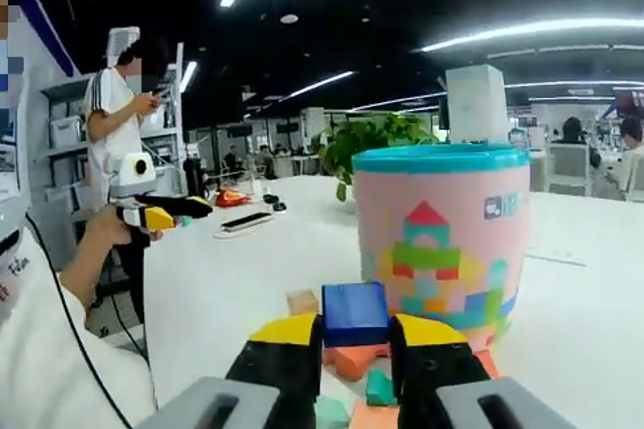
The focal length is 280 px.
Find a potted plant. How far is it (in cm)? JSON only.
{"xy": [355, 135], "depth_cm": 71.1}
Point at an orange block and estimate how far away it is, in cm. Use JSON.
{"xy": [372, 423], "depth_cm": 15.5}
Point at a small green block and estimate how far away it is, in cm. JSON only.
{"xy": [378, 389], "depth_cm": 17.9}
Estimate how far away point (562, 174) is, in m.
2.031
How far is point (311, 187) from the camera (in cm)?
148.9
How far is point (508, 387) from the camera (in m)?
0.048
